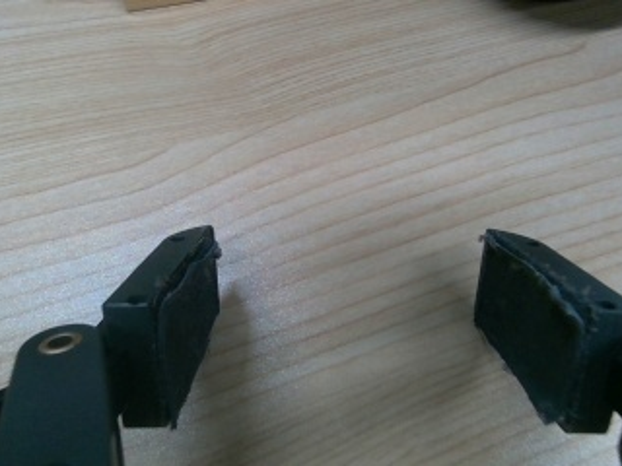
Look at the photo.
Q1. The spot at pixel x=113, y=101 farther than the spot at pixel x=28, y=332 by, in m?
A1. 0.039 m

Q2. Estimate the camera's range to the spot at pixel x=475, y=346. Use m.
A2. 0.105 m

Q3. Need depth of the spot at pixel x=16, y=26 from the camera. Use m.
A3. 0.162 m

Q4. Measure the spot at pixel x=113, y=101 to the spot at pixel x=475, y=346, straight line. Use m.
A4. 0.136 m

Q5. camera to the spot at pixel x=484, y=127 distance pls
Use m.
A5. 0.141 m

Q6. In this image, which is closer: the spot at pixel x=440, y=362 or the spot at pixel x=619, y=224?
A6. the spot at pixel x=440, y=362

